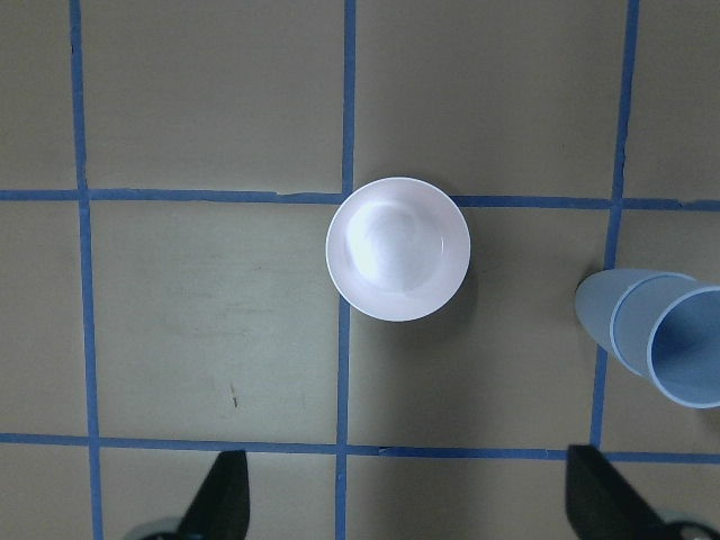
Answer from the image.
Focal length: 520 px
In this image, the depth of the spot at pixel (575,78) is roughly 453 millimeters.
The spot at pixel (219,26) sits 454 millimeters from the camera.
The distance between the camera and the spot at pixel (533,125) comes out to 460 millimeters.
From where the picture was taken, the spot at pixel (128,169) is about 473 millimeters away.
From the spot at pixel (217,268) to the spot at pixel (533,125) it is 312 millimeters.
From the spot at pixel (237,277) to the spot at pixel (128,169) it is 138 millimeters.
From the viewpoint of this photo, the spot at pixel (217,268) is 483 millimeters away.
